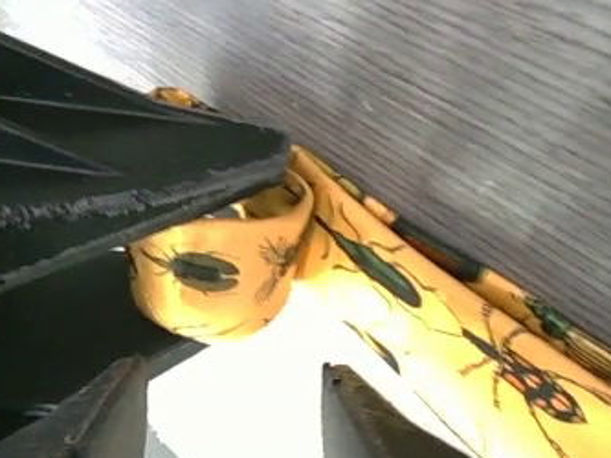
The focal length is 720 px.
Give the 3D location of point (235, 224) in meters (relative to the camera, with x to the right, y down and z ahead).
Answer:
(-0.015, -0.001, 0.148)

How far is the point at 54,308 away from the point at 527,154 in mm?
113

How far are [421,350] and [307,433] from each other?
0.293ft

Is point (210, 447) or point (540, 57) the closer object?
point (540, 57)

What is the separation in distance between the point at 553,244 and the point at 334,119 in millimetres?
55

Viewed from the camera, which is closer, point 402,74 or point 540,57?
point 540,57

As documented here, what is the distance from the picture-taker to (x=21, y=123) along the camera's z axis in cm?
15.1

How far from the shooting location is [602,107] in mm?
116

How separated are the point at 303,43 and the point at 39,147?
0.200ft

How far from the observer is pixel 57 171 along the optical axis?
13.8 cm

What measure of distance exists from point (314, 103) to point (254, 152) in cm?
2.4

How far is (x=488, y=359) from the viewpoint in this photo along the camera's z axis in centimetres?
14.3

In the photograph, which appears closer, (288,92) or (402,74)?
(402,74)

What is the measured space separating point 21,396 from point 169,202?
2.26 inches

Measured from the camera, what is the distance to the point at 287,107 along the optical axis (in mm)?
173

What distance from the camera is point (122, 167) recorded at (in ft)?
0.461

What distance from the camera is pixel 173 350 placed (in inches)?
6.51

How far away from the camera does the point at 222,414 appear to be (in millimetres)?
275

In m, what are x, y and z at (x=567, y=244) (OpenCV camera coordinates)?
(0.046, 0.003, 0.130)

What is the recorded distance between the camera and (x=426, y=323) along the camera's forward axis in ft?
0.497

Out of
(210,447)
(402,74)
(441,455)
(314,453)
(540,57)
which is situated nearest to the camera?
(441,455)

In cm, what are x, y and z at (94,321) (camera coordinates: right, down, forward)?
(-5.1, 2.2, 16.9)

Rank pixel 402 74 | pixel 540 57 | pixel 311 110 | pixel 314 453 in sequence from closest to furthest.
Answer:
pixel 540 57 → pixel 402 74 → pixel 311 110 → pixel 314 453
